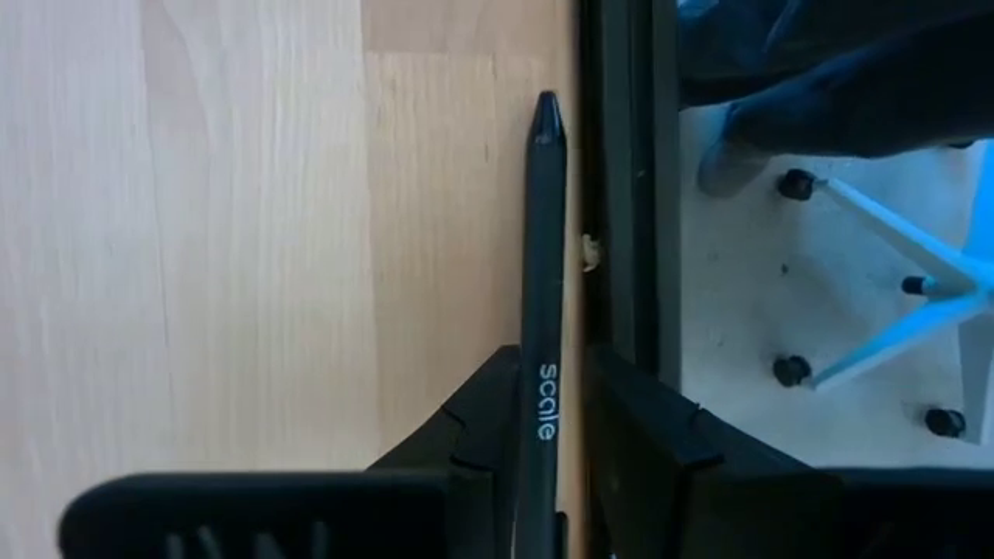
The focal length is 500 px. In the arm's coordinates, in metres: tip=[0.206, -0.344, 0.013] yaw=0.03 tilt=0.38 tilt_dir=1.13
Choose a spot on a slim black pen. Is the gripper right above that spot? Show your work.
Slim black pen: pixel (542, 264)
Spot straight below the gripper: (538, 366)
Error right in the picture: about 0.001 m
Error up in the picture: about 0.024 m
Picture right, in the arm's axes = (cos(yaw), sin(yaw)) = (cos(0.03), sin(0.03)) = (1.000, 0.030)
Picture up, in the arm's axes = (-sin(yaw), cos(yaw)) = (-0.030, 1.000)
Move = error right * picture right + error up * picture up = 0.001 * (1.000, 0.030) + 0.024 * (-0.030, 1.000) = (0.000, 0.024) m
New position = tip + move = (0.206, -0.344) + (0.000, 0.024) = (0.206, -0.320) m
Distance to move = sqrt(0.000^2 + 0.024^2) = 0.024 m
Lined up (within 0.02 m)? 0.024 >= 0.02, so no
